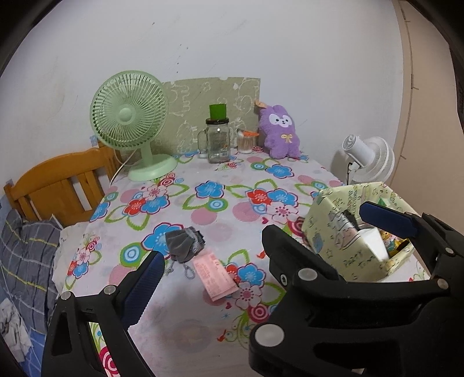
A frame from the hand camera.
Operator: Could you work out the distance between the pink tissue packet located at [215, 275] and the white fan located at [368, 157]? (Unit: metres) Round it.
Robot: Looks like 0.82 m.
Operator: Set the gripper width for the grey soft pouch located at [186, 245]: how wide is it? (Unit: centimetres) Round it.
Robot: I'd put it at 6 cm.
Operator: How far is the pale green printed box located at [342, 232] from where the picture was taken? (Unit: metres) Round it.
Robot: Around 0.19 m.
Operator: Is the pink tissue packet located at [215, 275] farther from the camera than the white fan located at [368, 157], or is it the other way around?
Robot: The white fan is the more distant one.
